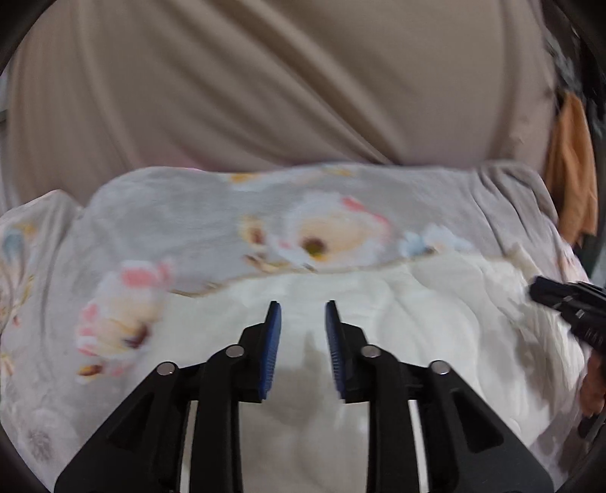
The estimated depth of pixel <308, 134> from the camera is 43.2 centimeters.
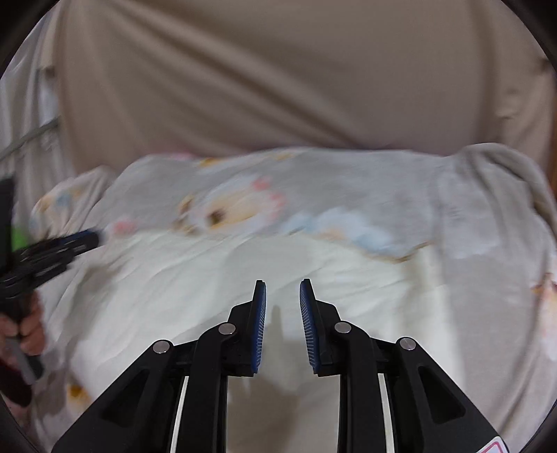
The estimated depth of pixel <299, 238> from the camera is 26.6 centimeters.
